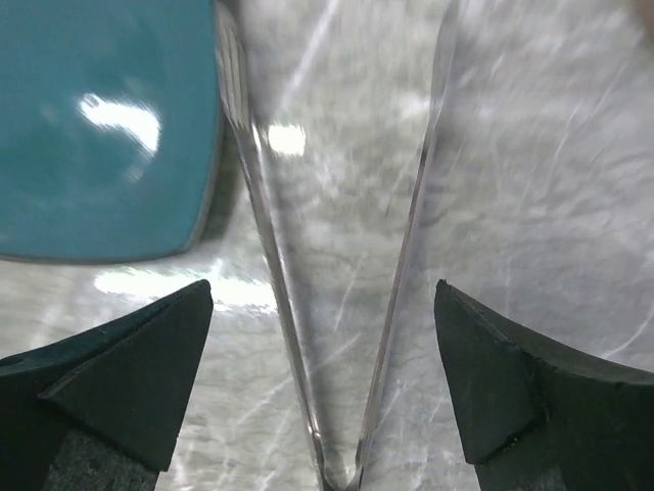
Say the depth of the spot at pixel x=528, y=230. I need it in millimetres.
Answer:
217 millimetres
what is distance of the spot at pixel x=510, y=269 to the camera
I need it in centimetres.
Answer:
21.9 centimetres
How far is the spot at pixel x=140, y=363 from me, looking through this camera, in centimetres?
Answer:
9.8 centimetres
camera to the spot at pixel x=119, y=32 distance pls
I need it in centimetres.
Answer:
21.0 centimetres
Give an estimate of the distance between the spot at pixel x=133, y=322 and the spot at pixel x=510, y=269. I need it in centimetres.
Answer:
18.8 centimetres
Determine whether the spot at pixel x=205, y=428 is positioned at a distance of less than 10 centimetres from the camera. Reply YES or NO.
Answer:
NO
